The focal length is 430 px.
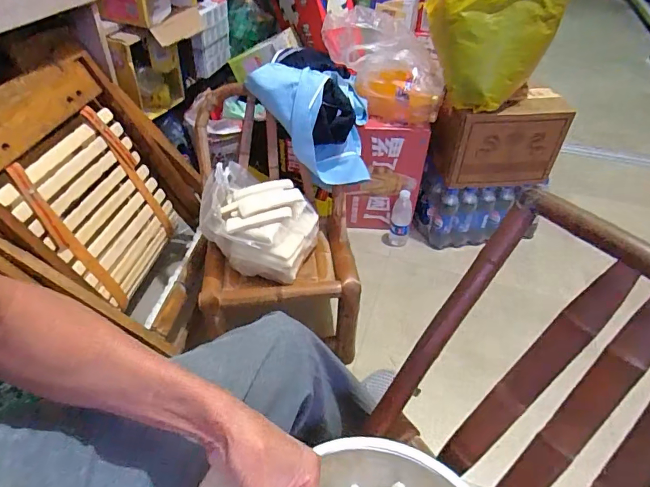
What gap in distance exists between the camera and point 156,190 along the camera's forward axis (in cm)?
120.4

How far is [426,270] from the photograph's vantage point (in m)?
1.371

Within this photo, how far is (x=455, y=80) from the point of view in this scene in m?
1.128

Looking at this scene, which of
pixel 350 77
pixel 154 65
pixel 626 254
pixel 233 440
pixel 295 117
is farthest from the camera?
pixel 350 77

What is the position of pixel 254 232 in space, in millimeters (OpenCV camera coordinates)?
(-157, -29, 945)

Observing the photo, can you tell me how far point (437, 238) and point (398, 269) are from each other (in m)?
0.170

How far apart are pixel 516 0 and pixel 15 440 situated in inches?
48.16

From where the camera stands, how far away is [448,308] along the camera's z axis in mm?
617

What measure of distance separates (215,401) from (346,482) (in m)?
0.347

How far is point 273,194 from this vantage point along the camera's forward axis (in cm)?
97.4

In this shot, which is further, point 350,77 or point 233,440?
point 350,77

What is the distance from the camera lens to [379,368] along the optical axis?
1.103 m

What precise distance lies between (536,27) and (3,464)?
1.269 m

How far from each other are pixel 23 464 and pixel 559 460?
0.585m

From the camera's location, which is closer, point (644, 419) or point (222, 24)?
point (644, 419)

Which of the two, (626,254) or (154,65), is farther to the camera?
(154,65)

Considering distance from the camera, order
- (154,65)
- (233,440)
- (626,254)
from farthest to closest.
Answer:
(154,65) > (626,254) > (233,440)

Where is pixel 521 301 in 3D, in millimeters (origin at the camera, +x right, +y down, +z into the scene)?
(597, 170, 1355)

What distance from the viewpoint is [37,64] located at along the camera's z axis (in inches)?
37.18

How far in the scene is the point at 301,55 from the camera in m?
1.293

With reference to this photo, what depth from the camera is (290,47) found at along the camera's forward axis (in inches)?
51.19

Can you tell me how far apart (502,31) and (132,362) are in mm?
1094

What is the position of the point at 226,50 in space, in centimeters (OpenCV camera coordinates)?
(-37.0, -72.4, 151.5)
